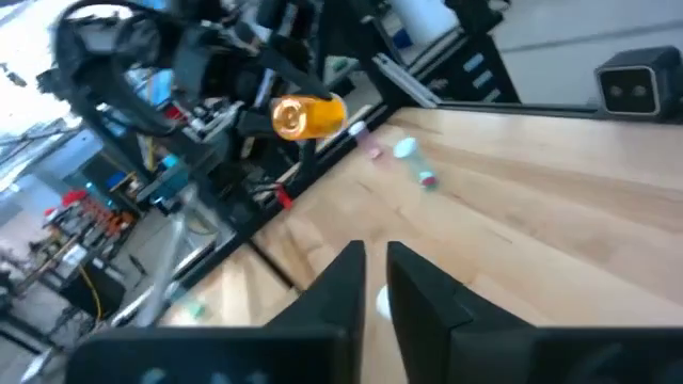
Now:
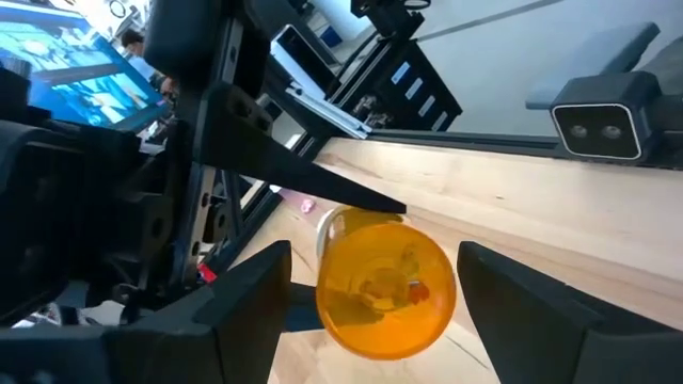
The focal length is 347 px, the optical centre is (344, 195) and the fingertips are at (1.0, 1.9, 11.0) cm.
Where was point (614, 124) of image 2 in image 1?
[642, 84]
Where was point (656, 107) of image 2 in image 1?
[675, 75]
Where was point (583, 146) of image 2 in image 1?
[617, 105]
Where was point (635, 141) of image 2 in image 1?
[655, 98]
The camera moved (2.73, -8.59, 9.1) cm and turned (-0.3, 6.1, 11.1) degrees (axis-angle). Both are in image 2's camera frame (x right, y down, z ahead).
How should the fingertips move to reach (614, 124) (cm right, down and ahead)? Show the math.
Same point in image 1: (642, 84)
Lens distortion: small
With the camera's turn undone = (642, 84) rotated by (0.3, -6.1, -11.1) degrees = (559, 43)
Parallax in y = 43 - 124 = -81 px
Pixels from centre = 43 - 195 = -152 px
Depth = (focal length · move down - pixels from centre · move ahead) / parallax = (347 · (-8.59) - (-152) · 9.1) / (-81) = (-2980.73 - (-1383.2)) / (-81) = -1597.53 / (-81) = 19.7 cm
Right of the camera ≈ 15.5 cm
Down from the camera ≈ -4.1 cm
From the fingertips = (right, down, depth) - fingertips = (15.5, -4.1, 19.7) - (1.0, 1.9, 11.0) = (14.5, -6.0, 8.7) cm
Between the fingers? no
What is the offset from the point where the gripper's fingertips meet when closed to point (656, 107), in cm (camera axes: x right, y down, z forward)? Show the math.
Same point in image 1: (675, 75)
Lens distortion: small
With the camera's turn undone = (675, 75) rotated by (0.3, -6.1, -11.1) degrees = (586, 30)
Parallax in y = 30 - 107 = -77 px
Pixels from centre = 30 - 195 = -165 px
Depth = (focal length · move down - pixels from centre · move ahead) / parallax = (347 · (-8.59) - (-165) · 9.1) / (-77) = (-2980.73 - (-1501.5)) / (-77) = -1479.23 / (-77) = 19.2 cm
Right of the camera ≈ 17.5 cm
Down from the camera ≈ -5.0 cm
From the fingertips = (right, down, depth) - fingertips = (17.5, -5.0, 19.2) - (1.0, 1.9, 11.0) = (16.5, -6.9, 8.2) cm
Between the fingers? no
